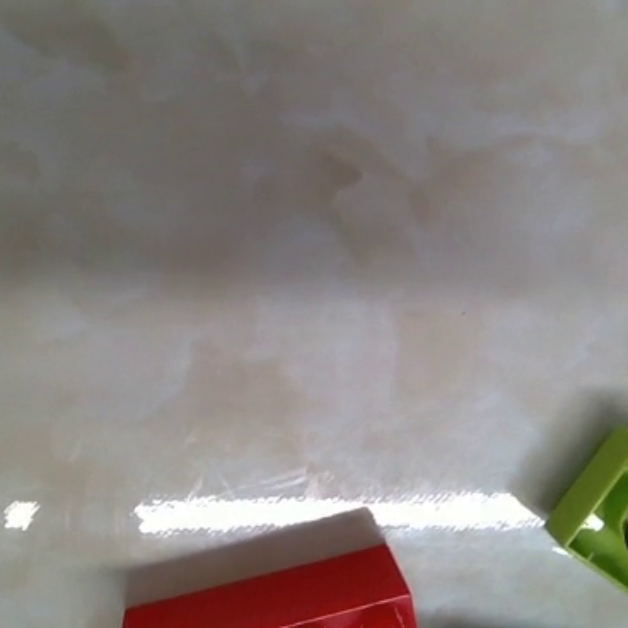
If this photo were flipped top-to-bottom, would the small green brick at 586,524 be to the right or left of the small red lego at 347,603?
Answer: Right
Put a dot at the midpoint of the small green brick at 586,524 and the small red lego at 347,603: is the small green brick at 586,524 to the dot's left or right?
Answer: Right
